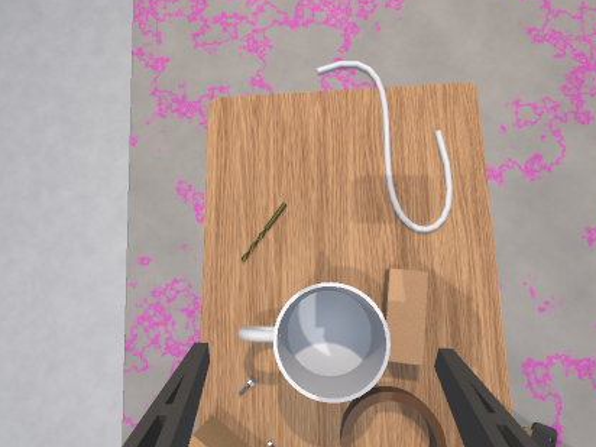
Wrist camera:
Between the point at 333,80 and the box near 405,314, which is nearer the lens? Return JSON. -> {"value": "box near 405,314"}
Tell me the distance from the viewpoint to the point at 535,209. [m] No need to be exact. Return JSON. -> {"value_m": 0.38}
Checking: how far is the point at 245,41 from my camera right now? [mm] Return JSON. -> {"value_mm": 451}
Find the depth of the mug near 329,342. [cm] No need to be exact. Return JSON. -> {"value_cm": 36}
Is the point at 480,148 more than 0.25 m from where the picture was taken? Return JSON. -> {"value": true}
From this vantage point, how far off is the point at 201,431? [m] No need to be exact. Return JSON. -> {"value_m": 0.32}
